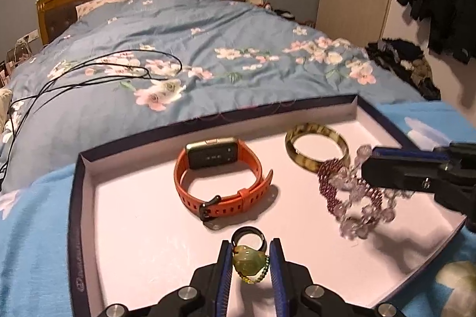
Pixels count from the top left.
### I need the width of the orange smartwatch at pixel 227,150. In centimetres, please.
6.8 centimetres.

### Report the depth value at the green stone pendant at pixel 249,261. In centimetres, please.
11.5 centimetres.

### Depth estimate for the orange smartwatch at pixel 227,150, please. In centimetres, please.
18.8 centimetres.

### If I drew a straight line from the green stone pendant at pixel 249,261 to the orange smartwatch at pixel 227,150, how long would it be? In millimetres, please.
99 millimetres.

